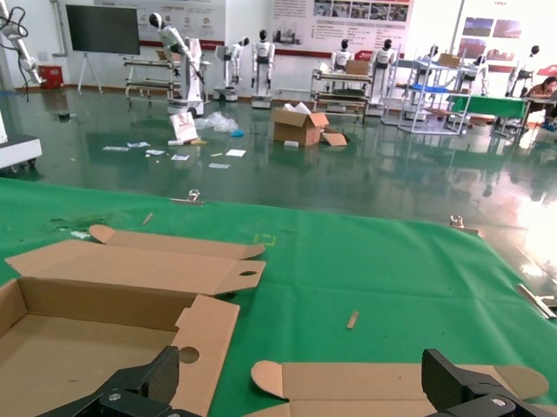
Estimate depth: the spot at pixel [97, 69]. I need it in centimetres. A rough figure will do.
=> The z-distance from the camera to the spot at pixel [97, 69] is 615 centimetres.
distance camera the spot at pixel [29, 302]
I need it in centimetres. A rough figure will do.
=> Measured from the camera, the spot at pixel [29, 302] is 41 centimetres away.
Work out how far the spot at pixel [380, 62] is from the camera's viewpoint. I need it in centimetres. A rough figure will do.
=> In camera coordinates, the spot at pixel [380, 62] has a depth of 545 centimetres.
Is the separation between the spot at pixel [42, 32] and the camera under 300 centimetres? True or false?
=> False.
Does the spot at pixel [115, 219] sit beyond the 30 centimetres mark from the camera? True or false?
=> True.
